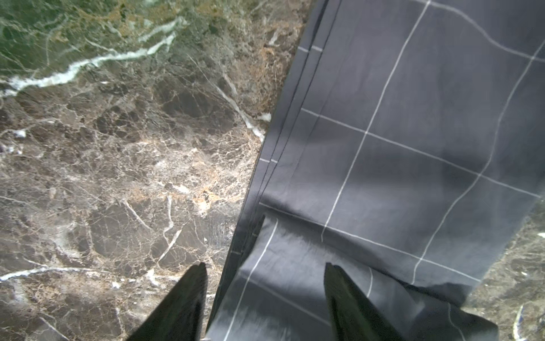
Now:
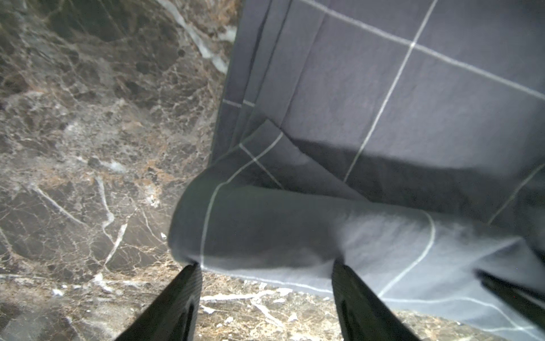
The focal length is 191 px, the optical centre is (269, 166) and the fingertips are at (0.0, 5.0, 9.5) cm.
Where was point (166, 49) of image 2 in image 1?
[226, 122]
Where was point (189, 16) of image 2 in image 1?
[242, 106]
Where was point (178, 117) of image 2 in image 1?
[228, 160]
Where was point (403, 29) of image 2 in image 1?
[361, 123]
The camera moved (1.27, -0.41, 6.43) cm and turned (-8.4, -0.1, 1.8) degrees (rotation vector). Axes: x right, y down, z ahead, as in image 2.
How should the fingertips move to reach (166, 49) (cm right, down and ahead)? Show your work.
In image 1: (226, 122)
Lens distortion: small
With the camera's turn undone = (226, 122) rotated by (8.4, 0.1, -1.8) degrees = (223, 93)
Disparity in x = 223 - 166 = 57 px
Pixels from centre = 223 - 269 = -46 px
Depth = (focal length × move right - pixels from centre × move ahead) / disparity = (191 × 1.27 - (-46) × 6.43) / 57 = (242.57 - (-295.78)) / 57 = 538.35 / 57 = 9.4 cm
Right of the camera ≈ -5.1 cm
Down from the camera ≈ -5.4 cm
From the fingertips = (right, down, depth) - fingertips = (-5.1, -5.4, 9.4) - (0.0, 5.0, 9.5) = (-5.1, -10.4, -0.1) cm
Between the fingers? no
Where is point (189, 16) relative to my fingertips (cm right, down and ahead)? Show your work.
In image 1: (242, 106)
Lens distortion: small
With the camera's turn undone = (242, 106) rotated by (8.4, 0.1, -1.8) degrees = (238, 74)
Disparity in y = 74 - 16 = 58 px
Pixels from centre = 74 - 166 = -92 px
Depth = (focal length × move down - pixels from centre × move ahead) / disparity = (191 × (-0.41) - (-92) × 6.43) / 58 = (-78.31 - (-591.56)) / 58 = 513.25 / 58 = 8.8 cm
Right of the camera ≈ -3.7 cm
Down from the camera ≈ -6.6 cm
From the fingertips = (right, down, depth) - fingertips = (-3.7, -6.6, 8.8) - (0.0, 5.0, 9.5) = (-3.7, -11.6, -0.7) cm
Between the fingers? no
